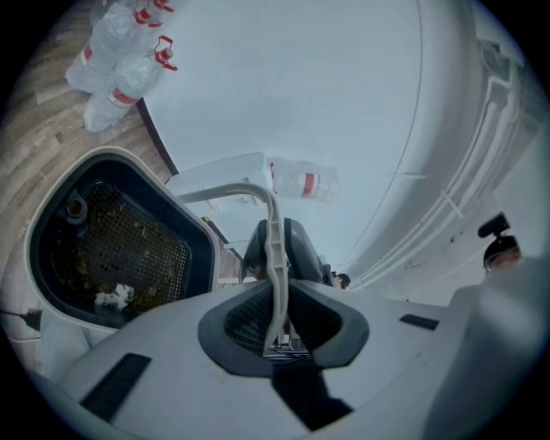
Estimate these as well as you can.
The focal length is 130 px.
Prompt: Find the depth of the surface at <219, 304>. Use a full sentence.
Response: The image puts the surface at <219, 304> at a depth of 2.6 inches.

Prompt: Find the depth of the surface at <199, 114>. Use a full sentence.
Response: The image puts the surface at <199, 114> at a depth of 25.2 inches.

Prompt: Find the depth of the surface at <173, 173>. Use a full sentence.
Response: The image puts the surface at <173, 173> at a depth of 37.3 inches.

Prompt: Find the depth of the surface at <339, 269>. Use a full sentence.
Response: The image puts the surface at <339, 269> at a depth of 129.2 inches.

